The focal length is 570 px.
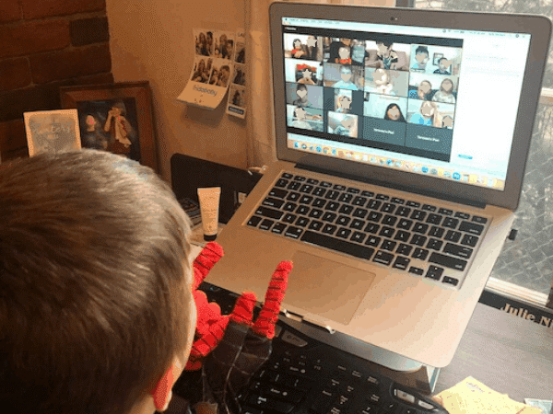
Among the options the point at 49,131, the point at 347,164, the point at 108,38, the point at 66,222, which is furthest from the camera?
the point at 108,38

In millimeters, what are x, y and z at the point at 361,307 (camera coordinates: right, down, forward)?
(115, 137, 774)

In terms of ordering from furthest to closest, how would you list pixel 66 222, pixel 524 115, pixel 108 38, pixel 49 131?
pixel 108 38 → pixel 49 131 → pixel 524 115 → pixel 66 222

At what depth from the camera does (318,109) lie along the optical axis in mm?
939

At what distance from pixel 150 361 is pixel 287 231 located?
1.66ft

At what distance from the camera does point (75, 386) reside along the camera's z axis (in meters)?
0.38

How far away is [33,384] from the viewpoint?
14.5 inches

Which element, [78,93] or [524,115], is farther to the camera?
[78,93]

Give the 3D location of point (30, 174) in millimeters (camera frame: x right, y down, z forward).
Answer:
(-170, -23, 391)

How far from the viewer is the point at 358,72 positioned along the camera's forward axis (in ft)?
2.88

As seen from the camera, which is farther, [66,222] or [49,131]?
[49,131]

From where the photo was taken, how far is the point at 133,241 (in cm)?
38

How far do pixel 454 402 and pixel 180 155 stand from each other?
78cm

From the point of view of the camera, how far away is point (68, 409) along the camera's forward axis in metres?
0.39

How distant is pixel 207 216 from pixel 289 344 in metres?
0.40

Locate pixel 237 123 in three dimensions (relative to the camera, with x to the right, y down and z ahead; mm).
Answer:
(-87, -186, 1270)

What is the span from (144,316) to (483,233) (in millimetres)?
572

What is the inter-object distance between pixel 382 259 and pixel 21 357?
1.84 ft

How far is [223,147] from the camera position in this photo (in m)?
1.32

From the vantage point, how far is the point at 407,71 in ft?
2.75

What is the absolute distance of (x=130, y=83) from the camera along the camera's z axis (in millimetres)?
1336

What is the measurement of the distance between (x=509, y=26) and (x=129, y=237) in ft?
1.94

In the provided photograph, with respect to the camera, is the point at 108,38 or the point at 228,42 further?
the point at 108,38
